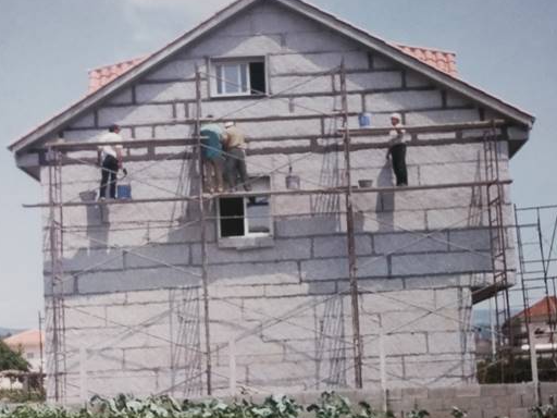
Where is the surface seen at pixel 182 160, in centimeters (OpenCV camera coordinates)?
(-171, -86, 1770)

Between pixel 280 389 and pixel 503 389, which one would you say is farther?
pixel 280 389

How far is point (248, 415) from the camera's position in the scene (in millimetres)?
12586

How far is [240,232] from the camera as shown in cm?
1773

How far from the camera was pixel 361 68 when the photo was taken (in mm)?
17733

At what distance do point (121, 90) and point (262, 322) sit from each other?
191 inches

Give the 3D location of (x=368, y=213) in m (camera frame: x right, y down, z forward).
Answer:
(1.58, 0.09, 17.32)

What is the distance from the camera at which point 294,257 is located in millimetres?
17329

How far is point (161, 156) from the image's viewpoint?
699 inches

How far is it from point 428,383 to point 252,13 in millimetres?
7287

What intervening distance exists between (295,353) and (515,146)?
5.46 m

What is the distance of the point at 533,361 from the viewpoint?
13730mm

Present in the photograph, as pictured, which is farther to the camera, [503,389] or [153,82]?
[153,82]

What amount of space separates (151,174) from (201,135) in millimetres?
1185

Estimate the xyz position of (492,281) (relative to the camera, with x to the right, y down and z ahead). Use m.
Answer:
(3.70, 1.25, 16.99)

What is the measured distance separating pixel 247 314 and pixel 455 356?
144 inches

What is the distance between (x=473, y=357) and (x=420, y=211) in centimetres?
268

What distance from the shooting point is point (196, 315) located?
17.3 meters

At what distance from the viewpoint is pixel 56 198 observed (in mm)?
17713

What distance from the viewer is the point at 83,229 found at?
57.7 feet

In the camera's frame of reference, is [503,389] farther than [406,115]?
No
